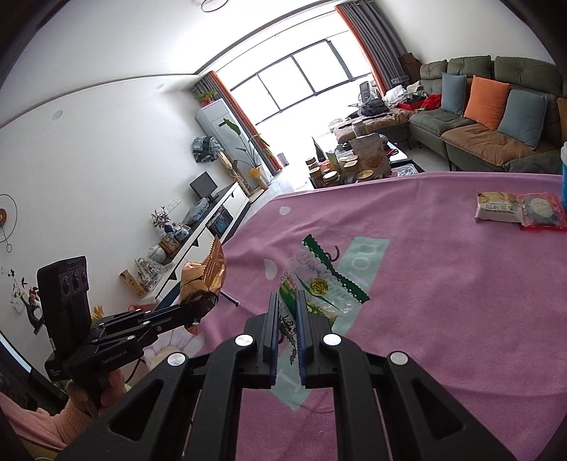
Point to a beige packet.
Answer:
(496, 209)

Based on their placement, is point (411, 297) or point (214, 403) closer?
point (214, 403)

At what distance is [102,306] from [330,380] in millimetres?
1986

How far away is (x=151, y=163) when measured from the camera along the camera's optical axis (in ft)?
6.81

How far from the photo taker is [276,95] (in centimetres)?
403.2

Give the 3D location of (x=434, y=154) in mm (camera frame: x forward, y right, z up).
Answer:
(1563, 1399, 859)

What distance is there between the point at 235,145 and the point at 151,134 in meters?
1.34

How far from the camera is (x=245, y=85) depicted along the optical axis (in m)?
3.84

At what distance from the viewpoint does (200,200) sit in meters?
2.60

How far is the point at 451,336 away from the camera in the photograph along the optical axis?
0.11m

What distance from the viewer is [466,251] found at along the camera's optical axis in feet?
0.49

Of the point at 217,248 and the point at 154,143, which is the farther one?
the point at 154,143

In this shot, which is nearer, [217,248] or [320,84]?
[217,248]

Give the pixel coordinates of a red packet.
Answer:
(542, 211)

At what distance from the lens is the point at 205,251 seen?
2.07 m

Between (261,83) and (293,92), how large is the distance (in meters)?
0.74

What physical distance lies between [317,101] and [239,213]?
127.02 inches

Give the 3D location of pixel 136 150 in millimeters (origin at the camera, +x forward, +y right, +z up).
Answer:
(1898, -1714, 1102)

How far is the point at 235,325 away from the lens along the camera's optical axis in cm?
23.8
